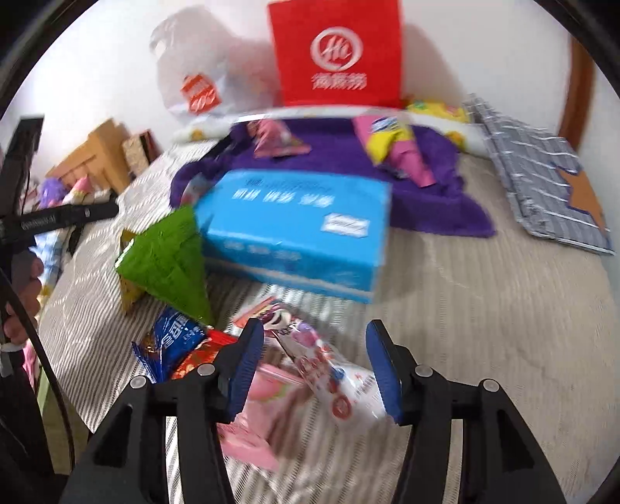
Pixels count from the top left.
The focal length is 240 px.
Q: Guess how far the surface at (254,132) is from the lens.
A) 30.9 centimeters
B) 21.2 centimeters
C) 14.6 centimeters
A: A) 30.9 centimeters
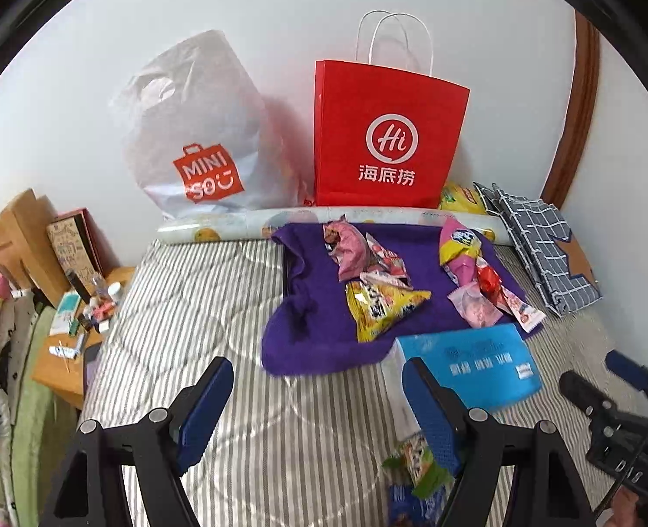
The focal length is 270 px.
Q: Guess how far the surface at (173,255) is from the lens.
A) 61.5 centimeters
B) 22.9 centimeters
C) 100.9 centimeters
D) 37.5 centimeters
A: D) 37.5 centimeters
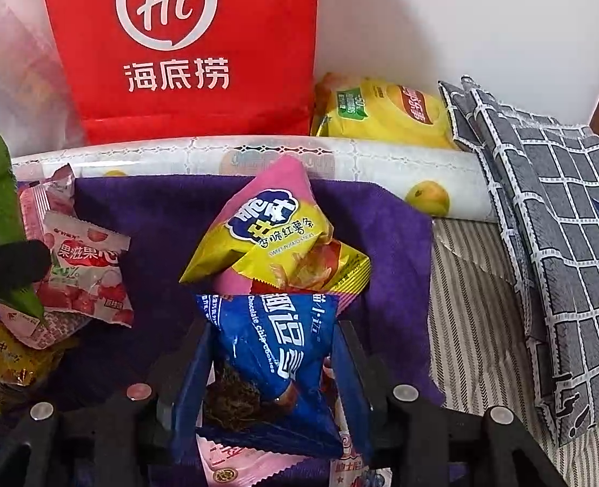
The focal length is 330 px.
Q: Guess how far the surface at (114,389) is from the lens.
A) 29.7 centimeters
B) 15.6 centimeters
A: B) 15.6 centimeters
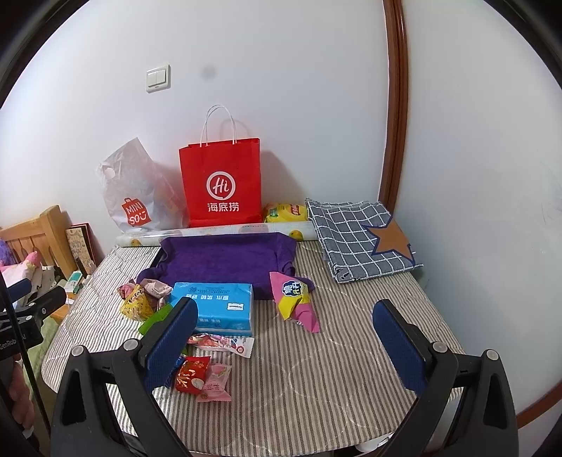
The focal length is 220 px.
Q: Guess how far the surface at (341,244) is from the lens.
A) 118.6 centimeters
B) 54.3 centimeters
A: B) 54.3 centimeters
